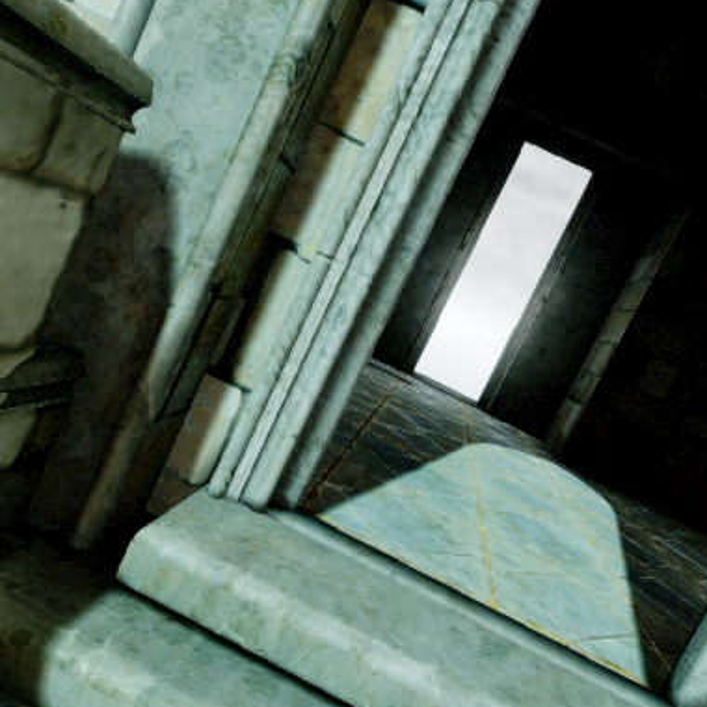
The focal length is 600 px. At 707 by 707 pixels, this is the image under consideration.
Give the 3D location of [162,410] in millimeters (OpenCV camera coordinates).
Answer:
(-619, 188, 1990)

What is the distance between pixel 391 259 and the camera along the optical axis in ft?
7.11

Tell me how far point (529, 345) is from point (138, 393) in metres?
7.37

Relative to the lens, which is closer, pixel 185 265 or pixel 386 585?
pixel 185 265

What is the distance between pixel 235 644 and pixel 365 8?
2068mm

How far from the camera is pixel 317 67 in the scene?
1873 millimetres

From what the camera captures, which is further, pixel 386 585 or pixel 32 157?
pixel 386 585

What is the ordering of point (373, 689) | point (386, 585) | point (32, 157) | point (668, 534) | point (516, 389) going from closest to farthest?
1. point (32, 157)
2. point (373, 689)
3. point (386, 585)
4. point (668, 534)
5. point (516, 389)

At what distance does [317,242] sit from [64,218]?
0.85 meters

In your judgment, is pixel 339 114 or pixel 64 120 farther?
pixel 339 114

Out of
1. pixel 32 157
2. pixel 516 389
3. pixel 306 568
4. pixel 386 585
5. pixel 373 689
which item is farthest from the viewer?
pixel 516 389

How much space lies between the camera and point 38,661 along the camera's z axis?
4.90 feet

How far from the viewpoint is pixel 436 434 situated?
550cm

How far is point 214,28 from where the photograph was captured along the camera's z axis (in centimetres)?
175

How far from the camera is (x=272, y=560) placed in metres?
1.90

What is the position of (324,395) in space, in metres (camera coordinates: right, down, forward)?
(-0.10, 0.16, 2.24)

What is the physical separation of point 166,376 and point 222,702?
90 cm

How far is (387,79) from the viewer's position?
204cm

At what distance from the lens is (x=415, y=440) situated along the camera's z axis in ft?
16.1

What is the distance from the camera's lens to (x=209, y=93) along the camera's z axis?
177cm

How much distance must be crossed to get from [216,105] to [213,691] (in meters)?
1.61

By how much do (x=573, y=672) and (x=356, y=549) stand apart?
875 millimetres

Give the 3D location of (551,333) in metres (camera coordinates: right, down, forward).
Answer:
(2.86, -0.27, 8.39)
